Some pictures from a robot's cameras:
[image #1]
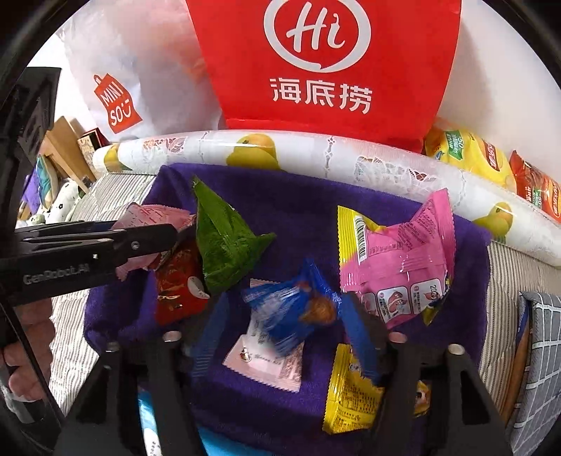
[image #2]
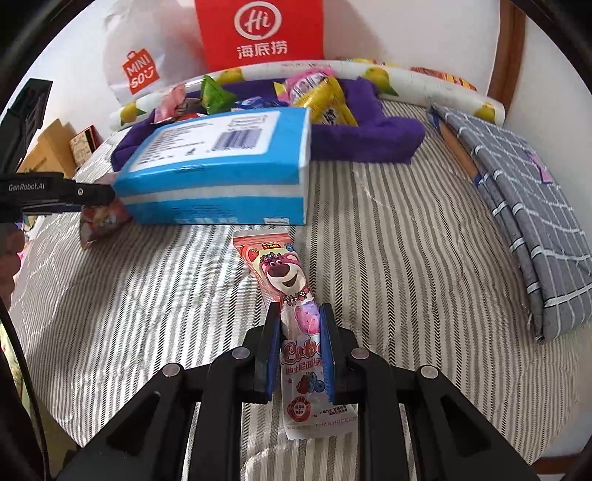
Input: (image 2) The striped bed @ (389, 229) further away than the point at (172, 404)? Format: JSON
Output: {"estimate": true}
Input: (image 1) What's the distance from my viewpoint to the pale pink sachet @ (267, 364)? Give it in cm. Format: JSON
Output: {"estimate_cm": 12.7}
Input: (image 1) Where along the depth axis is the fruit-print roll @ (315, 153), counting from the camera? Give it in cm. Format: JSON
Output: {"estimate_cm": 16.5}
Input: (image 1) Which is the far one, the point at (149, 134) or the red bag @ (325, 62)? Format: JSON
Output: {"estimate": "point at (149, 134)"}
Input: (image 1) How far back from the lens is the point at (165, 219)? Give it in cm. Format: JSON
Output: {"estimate_cm": 15.0}
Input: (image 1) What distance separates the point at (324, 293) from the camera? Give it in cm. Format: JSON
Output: {"estimate_cm": 13.5}
